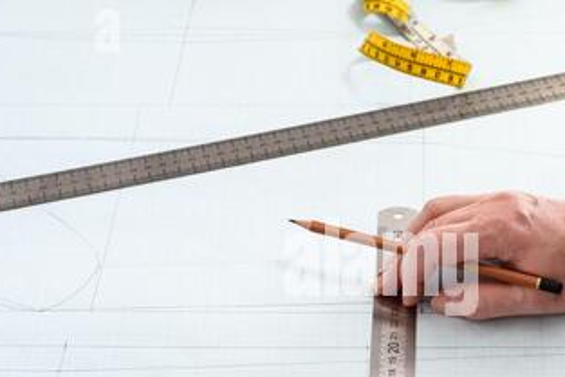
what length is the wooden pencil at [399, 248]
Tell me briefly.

Best guess, 183 mm.

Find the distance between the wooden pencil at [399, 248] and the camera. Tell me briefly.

Around 924 mm.

